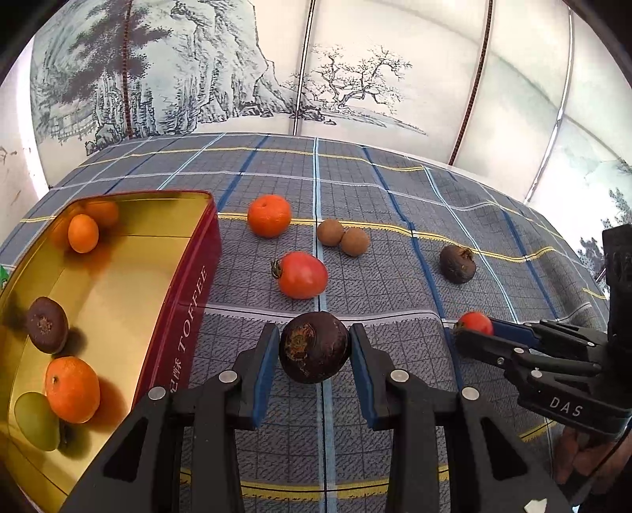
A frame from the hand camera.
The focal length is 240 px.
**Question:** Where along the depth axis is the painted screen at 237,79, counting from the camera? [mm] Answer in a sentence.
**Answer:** Along the camera's viewing axis, the painted screen at 237,79 is 457 millimetres out.

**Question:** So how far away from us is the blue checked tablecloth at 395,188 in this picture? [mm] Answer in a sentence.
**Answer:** Measured from the camera, the blue checked tablecloth at 395,188 is 334 millimetres away.

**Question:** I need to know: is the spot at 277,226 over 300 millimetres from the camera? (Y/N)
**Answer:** N

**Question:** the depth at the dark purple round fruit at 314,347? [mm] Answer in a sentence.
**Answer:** The range from the camera to the dark purple round fruit at 314,347 is 106 millimetres.

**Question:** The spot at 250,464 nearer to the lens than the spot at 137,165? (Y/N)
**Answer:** Y

